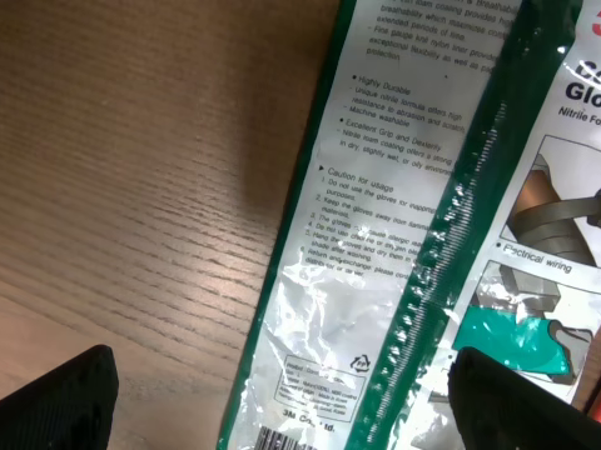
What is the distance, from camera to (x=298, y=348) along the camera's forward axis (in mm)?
166

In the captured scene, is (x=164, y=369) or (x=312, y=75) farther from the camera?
(x=164, y=369)

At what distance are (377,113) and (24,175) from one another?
146mm

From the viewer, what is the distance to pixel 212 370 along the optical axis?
0.18 meters

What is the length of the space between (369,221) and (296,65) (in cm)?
6.4

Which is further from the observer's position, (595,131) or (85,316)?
(85,316)

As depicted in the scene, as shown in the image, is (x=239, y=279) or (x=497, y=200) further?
(x=239, y=279)

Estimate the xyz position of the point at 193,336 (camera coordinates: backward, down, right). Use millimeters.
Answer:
(-178, 50, -48)

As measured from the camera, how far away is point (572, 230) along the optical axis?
14.6cm

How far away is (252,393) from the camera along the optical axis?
6.82 inches

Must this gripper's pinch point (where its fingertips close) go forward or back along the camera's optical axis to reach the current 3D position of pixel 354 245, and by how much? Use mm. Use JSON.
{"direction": "forward", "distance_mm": 60}

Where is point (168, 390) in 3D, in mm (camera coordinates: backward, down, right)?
(-185, 77, -62)

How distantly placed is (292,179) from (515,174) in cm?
7.9

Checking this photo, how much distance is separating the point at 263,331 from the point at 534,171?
11.6cm

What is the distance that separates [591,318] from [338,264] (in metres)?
0.10

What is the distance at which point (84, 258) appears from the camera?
0.565ft

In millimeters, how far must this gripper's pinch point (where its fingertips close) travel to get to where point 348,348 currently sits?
76

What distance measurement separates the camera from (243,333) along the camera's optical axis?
176 millimetres

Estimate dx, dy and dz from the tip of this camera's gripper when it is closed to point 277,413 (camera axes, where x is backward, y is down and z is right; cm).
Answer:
(-7.8, 4.7, -0.4)

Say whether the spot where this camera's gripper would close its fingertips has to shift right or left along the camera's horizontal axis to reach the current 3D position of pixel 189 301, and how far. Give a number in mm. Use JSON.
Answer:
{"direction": "left", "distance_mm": 43}

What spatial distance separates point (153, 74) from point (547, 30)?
13.7cm

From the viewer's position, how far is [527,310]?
0.15m

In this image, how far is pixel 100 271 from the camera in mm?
173

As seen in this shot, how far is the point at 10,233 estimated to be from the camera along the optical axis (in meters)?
0.17

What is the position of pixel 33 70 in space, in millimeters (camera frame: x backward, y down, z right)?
(-155, -61, -106)
